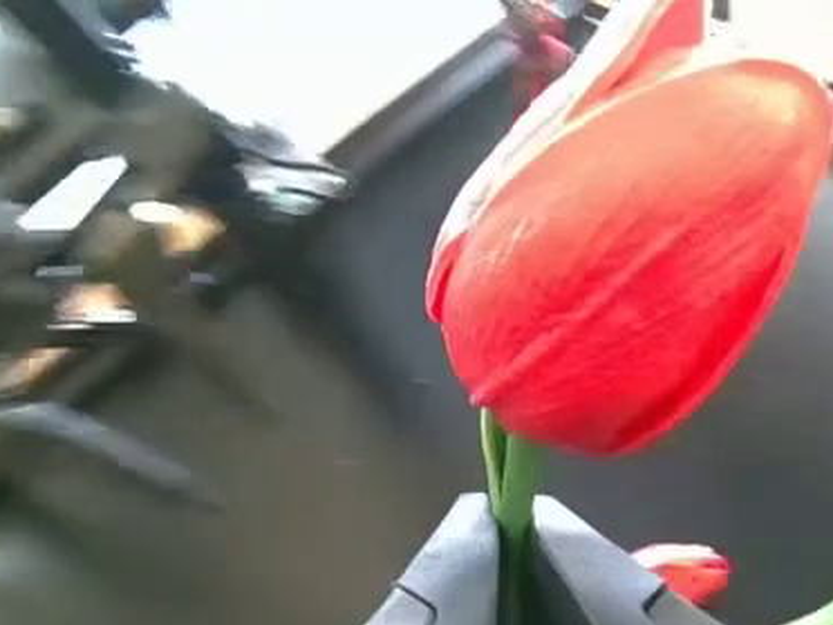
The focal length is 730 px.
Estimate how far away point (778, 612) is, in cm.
35.3
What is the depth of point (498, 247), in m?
0.08
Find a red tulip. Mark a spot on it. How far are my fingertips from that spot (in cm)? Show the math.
Where the fingertips would meet: at (525, 526), depth ~ 10.9 cm
Red tulip: at (616, 245), depth ~ 7.5 cm
Ahead = object depth - fingertip depth = 7.5 - 10.9 = -3.4 cm
Right of the fingertips ~ 0.6 cm
Down from the fingertips ~ -3.5 cm
Distance = sqrt(ahead**2 + right**2 + down**2) = sqrt((-3.4)**2 + 0.6**2 + (-3.5)**2) = 4.9 cm
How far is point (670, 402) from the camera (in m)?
0.08
